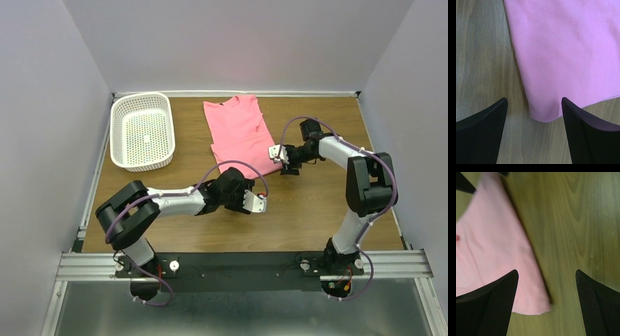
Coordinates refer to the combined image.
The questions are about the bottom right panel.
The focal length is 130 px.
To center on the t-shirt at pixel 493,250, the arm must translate left.
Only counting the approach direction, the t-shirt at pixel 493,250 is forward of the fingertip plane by 104 mm.
